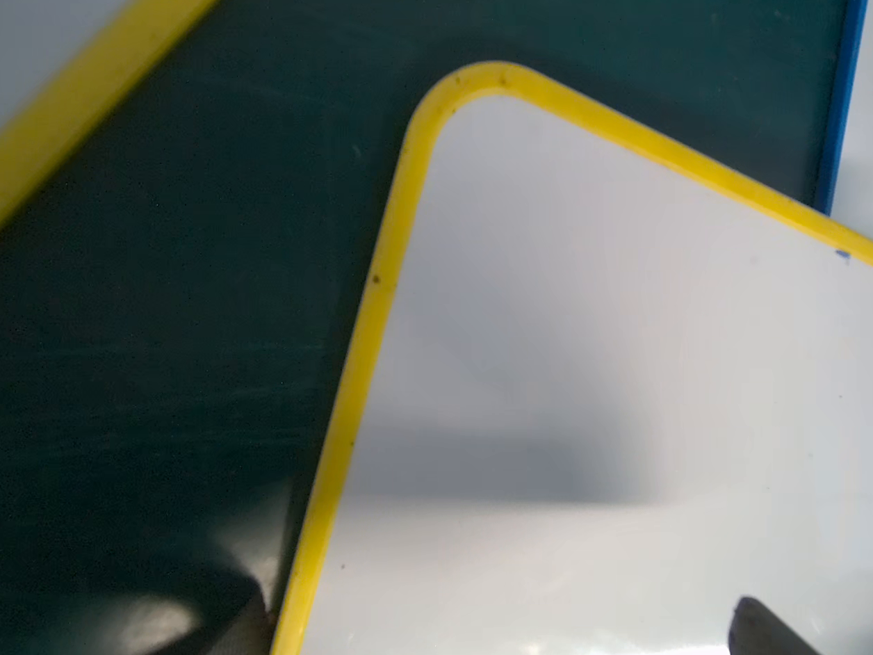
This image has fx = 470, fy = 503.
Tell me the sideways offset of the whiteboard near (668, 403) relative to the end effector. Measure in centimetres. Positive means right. +4.3
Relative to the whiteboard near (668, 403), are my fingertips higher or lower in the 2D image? lower
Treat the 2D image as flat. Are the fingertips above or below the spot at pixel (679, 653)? above
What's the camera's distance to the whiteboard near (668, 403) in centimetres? 11.8
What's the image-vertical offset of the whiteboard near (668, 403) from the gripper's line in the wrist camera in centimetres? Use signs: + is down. -2.0
